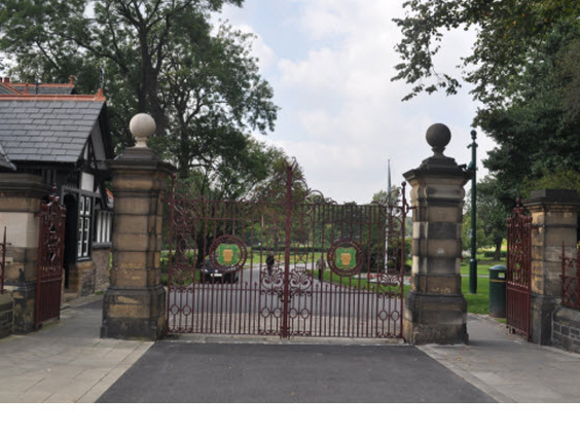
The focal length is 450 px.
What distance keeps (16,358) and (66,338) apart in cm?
133

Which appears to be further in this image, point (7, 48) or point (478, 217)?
point (478, 217)

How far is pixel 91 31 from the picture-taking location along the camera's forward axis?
74.9ft

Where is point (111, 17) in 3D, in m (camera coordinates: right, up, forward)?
(-9.20, 10.28, 22.91)

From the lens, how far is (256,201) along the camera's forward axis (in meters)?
8.26

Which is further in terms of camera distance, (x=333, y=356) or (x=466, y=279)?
(x=466, y=279)

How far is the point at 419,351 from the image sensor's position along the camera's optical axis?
294 inches

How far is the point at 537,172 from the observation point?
18997 mm

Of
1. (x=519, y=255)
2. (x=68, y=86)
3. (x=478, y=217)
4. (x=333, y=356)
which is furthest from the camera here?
(x=478, y=217)

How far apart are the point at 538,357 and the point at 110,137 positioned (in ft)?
46.8

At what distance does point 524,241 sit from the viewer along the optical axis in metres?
8.69

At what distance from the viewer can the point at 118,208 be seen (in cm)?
780

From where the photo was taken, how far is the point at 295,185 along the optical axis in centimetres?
814

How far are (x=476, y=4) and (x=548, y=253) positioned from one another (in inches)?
265

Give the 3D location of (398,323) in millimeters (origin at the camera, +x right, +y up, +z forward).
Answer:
(2501, -2442, 10323)

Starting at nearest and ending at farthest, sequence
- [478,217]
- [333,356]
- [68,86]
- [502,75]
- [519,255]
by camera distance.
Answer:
[333,356] < [519,255] < [502,75] < [68,86] < [478,217]

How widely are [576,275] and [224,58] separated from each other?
2014 centimetres

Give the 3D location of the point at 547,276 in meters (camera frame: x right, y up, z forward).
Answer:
(4.62, -1.05, 8.02)

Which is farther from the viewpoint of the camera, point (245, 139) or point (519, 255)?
point (245, 139)

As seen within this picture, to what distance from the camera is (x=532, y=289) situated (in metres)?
8.44

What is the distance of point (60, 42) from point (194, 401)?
2327 centimetres

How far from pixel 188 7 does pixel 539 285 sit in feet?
69.8

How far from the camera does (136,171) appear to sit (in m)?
7.76
